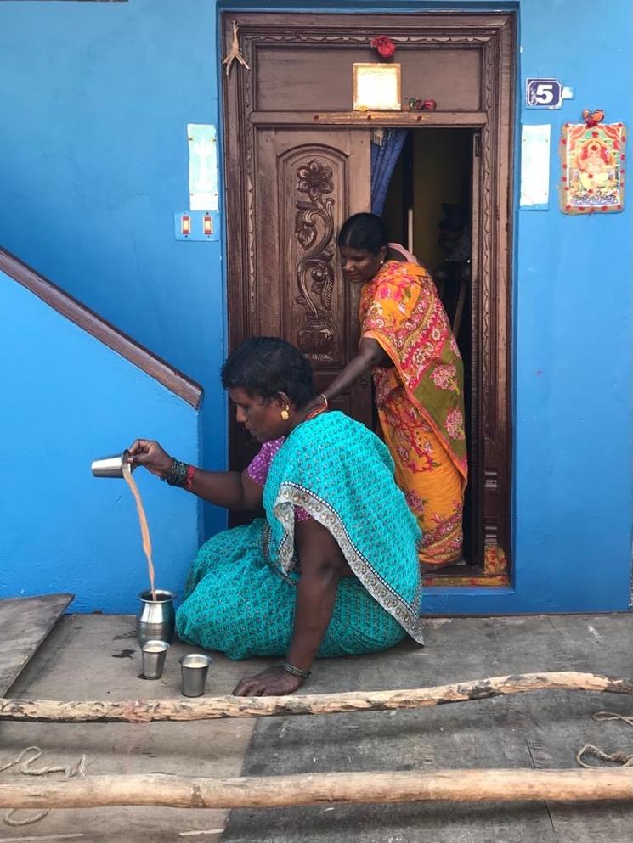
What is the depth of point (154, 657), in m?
3.277
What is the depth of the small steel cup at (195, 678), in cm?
312.1
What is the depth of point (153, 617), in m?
3.516
